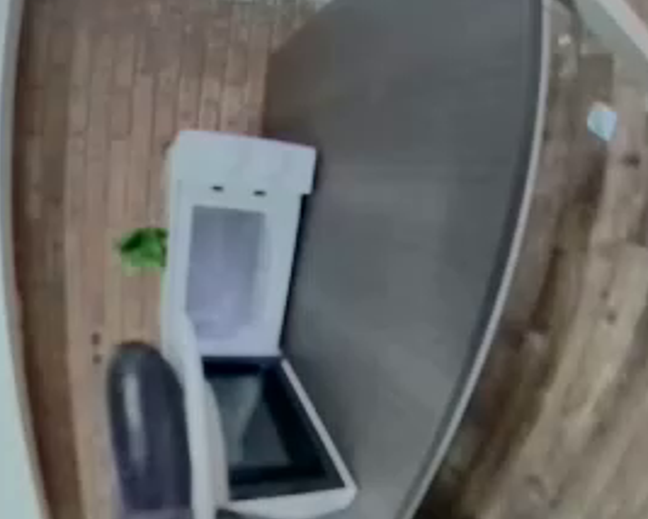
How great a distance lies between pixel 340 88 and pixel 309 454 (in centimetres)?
59.0

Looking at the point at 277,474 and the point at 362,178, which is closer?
the point at 277,474

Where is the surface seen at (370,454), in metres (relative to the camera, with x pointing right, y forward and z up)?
(0.073, 0.455, -0.254)

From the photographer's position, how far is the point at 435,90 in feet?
1.431

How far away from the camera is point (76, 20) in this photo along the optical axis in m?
0.751

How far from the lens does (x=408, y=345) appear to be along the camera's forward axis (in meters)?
0.437

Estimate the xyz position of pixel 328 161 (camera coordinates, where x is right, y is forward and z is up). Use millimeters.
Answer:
(12, 658, 170)

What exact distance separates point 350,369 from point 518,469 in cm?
81.9

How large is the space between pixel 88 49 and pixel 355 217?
0.819m

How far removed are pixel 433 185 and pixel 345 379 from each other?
29.2 centimetres

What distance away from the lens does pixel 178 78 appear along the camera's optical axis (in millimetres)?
896

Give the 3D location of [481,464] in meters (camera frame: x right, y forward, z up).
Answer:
(0.542, 1.079, -0.619)

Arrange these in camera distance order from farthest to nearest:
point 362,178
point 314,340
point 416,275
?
point 314,340 > point 362,178 > point 416,275

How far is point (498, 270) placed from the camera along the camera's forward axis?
34.7 cm

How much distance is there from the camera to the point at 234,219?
79.9 cm

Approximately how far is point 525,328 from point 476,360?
0.851m

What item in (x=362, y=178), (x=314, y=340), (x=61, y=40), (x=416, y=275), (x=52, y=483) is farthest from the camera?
(x=52, y=483)

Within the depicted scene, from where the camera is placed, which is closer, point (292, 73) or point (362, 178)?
point (362, 178)

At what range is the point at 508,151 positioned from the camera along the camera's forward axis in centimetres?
34.7

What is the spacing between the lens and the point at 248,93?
3.223 feet

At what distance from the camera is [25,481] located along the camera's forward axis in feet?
2.442

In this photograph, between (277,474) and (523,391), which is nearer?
(277,474)

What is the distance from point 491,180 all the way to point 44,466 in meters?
1.452
